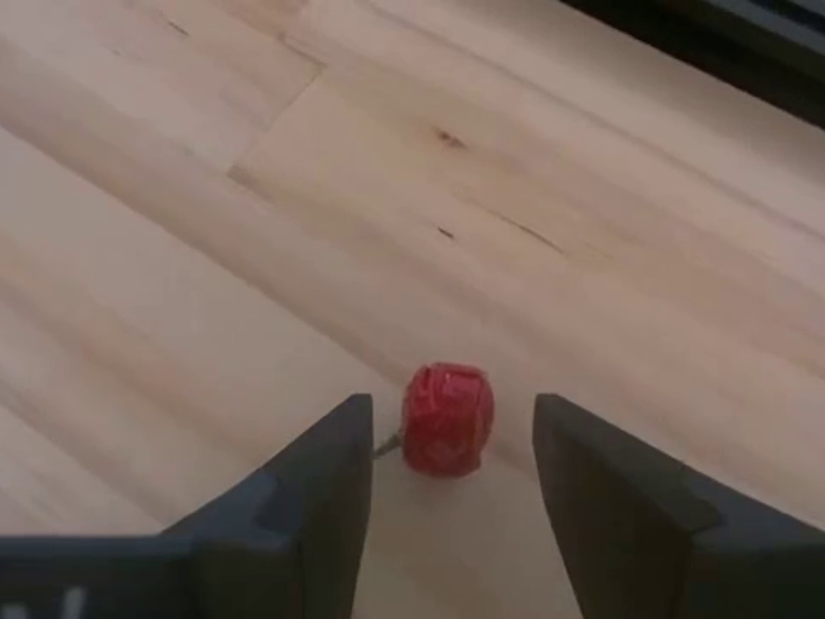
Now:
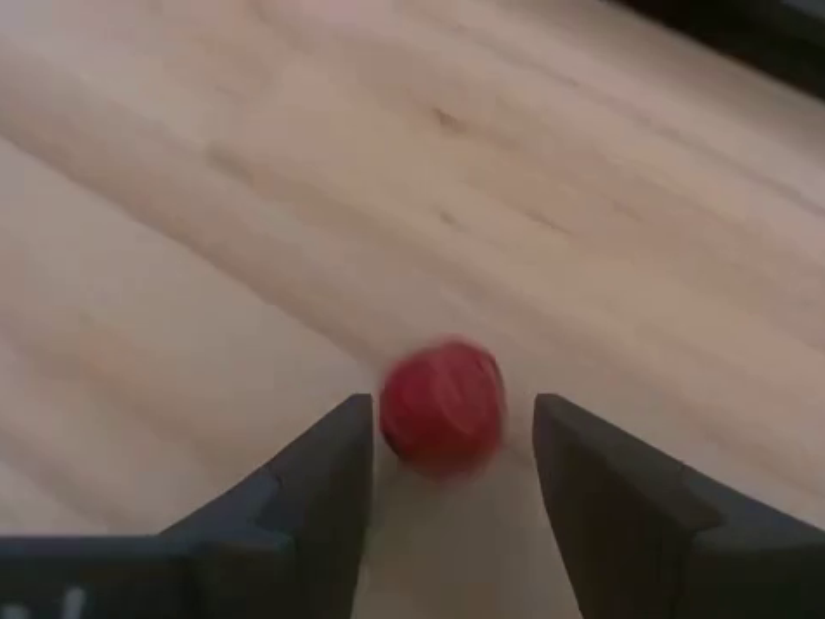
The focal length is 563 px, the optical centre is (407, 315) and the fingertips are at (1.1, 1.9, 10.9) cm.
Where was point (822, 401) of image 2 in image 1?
[796, 414]
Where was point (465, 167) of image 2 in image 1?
[466, 186]
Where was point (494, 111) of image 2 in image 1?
[496, 132]
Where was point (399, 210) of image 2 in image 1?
[403, 226]
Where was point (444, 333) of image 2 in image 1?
[443, 343]
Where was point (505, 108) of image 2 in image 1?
[505, 128]
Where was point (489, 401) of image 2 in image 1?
[485, 410]
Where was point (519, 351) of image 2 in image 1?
[512, 361]
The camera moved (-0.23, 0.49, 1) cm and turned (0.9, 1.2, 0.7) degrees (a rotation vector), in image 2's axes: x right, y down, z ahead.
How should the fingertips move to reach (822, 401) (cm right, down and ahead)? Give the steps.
Same point in image 1: (796, 414)
Lens distortion: small
Corrected for the turn = (796, 414) rotated by (-0.9, -1.2, -0.7) degrees = (781, 417)
Disparity in x = 781 - 822 = -41 px
Pixels from centre = 781 - 407 = 374 px
Depth = (focal length * move right - pixels from centre * move ahead) / disparity = (563 * (-0.23) - 374 * 1) / (-41) = (-129.49 - 374) / (-41) = -503.49 / (-41) = 12.3 cm
Right of the camera = (x - centre x) * depth / focal length = (822 - 407) * 12.3 / 563 = 9.1 cm
Down from the camera = (y - centre y) * depth / focal length = (401 - 315) * 12.3 / 563 = 1.9 cm
From the fingertips = (right, down, depth) - fingertips = (9.1, 1.9, 12.3) - (1.1, 1.9, 10.9) = (8.0, 0.0, 1.4) cm
If I closed now, would that point be between the fingertips? no
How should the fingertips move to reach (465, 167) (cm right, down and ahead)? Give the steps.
Same point in image 1: (466, 186)
Lens distortion: small
Corrected for the turn = (466, 186) rotated by (-0.9, -1.2, -0.7) degrees = (452, 195)
Disparity in y = 195 - 167 = 28 px
Pixels from centre = 195 - 315 = -120 px
Depth = (focal length * move down - pixels from centre * move ahead) / disparity = (563 * 0.49 - (-120) * 1) / 28 = (275.87 - (-120)) / 28 = 395.87 / 28 = 14.1 cm
Right of the camera = (x - centre x) * depth / focal length = (465 - 407) * 14.1 / 563 = 1.5 cm
Down from the camera = (y - centre y) * depth / focal length = (167 - 315) * 14.1 / 563 = -3.7 cm
From the fingertips = (right, down, depth) - fingertips = (1.5, -3.7, 14.1) - (1.1, 1.9, 10.9) = (0.4, -5.6, 3.2) cm
If I closed now, would that point be between the fingertips? no
